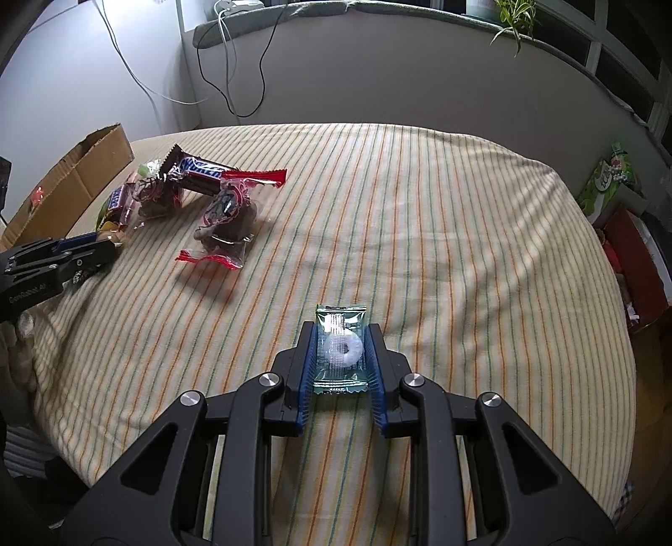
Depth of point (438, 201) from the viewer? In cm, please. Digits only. 19.1
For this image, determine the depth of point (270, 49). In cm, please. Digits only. 43.7
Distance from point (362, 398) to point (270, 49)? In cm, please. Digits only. 68.1
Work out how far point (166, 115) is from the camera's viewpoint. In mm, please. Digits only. 497
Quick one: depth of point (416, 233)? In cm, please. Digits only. 17.1
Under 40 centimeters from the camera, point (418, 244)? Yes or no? Yes.
